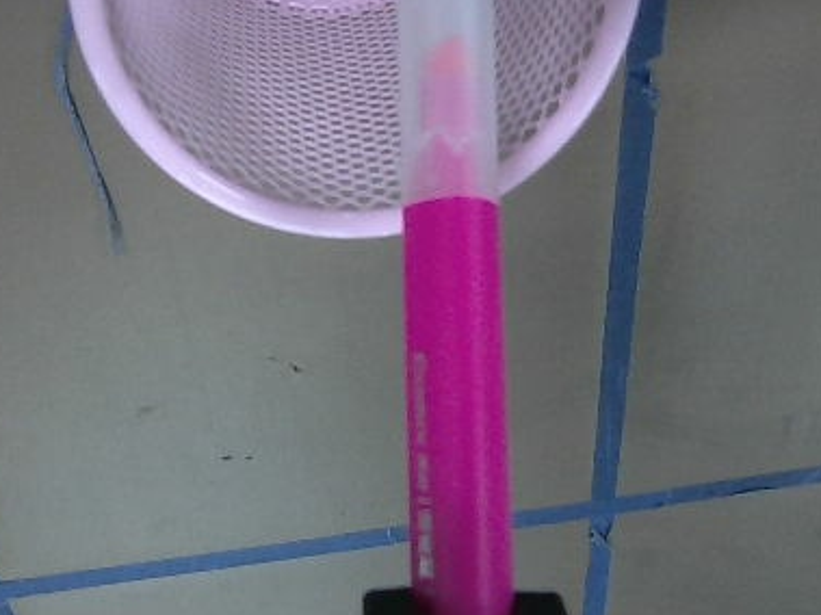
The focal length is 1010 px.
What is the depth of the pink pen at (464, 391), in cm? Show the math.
Real size ≈ 1.4 cm
Opposite edges: (407, 394), (503, 390)
Apparent size = √((503 − 407)² + (394 − 390)²) = 96 px
Depth = focal length × real size / apparent size = 1010 × 1.4 / 96 = 14.7 cm
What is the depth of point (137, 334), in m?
0.318
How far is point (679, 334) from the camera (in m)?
0.346
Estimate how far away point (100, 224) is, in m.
0.292
